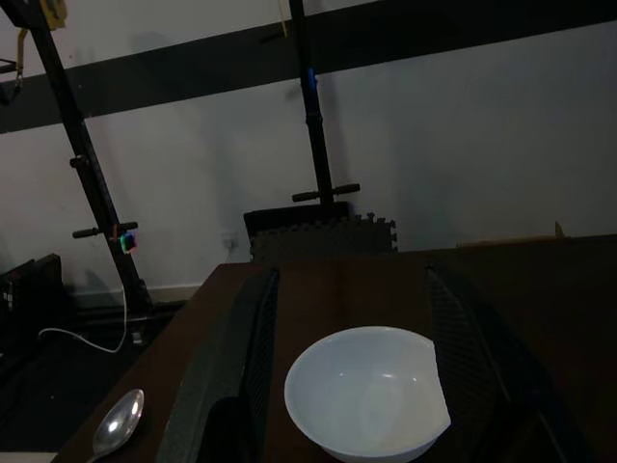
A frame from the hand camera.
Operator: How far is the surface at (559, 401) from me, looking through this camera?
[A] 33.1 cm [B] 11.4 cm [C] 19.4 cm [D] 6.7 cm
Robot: [D]
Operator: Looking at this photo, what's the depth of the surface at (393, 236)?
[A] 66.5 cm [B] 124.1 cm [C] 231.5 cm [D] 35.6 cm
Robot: [B]
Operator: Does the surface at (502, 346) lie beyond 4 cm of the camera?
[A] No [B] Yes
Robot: [B]
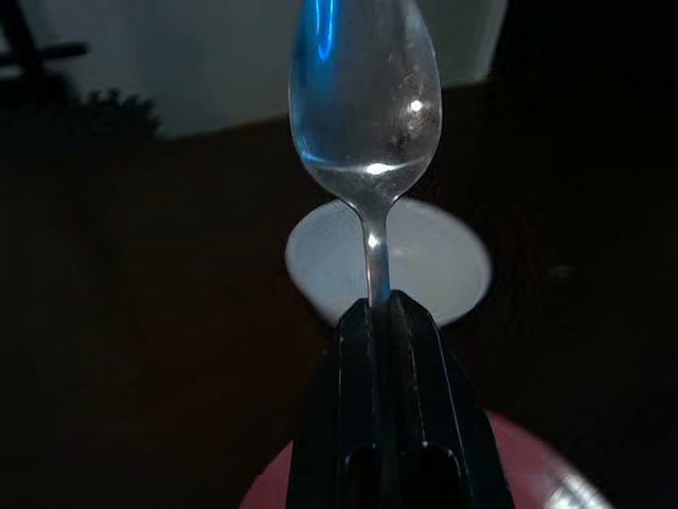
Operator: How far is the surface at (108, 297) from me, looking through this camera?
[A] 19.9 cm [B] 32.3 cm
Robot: [B]
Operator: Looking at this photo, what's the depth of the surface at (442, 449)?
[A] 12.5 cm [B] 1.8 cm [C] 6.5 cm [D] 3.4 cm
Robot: [C]
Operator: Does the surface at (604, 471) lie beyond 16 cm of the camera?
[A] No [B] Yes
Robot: [B]
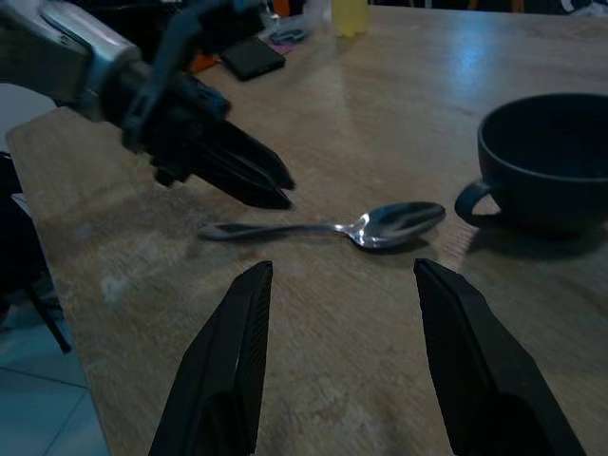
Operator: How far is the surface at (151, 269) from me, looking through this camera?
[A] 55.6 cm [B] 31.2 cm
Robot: [B]
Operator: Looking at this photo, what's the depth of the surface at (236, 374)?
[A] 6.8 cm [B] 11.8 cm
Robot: [A]
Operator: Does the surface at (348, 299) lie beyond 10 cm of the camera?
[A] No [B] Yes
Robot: [B]
